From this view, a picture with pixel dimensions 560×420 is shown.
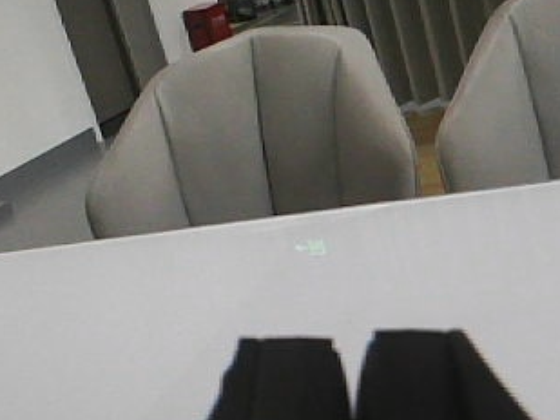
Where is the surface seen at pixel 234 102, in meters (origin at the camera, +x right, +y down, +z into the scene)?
(-0.067, -0.161, 1.326)

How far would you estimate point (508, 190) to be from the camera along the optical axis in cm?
89.8

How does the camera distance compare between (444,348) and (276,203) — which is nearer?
(444,348)

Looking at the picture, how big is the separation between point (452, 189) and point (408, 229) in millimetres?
278

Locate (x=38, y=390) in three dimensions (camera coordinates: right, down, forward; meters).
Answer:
(-0.198, 0.148, 0.764)

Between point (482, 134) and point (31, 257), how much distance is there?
1.917ft

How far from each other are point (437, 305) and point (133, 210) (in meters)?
0.681

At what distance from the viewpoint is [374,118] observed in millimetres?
1164

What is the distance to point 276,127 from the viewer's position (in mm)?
1308

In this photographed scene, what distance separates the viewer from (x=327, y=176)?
126.0 cm

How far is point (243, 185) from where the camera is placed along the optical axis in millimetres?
1334

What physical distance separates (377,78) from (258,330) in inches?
21.53

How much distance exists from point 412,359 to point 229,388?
0.021 m

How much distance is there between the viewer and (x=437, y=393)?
0.096m

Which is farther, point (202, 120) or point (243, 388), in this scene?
point (202, 120)

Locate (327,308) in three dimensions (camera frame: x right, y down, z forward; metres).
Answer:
(0.040, 0.083, 0.759)

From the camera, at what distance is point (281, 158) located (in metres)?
1.310

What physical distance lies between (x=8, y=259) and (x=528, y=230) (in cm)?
65.9

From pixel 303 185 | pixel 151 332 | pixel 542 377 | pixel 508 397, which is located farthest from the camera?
pixel 303 185

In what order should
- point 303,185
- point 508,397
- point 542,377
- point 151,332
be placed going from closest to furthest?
point 508,397 → point 542,377 → point 151,332 → point 303,185

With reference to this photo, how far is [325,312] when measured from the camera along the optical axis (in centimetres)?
75.2

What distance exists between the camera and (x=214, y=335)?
77.0 cm

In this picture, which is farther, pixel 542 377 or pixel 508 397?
pixel 542 377
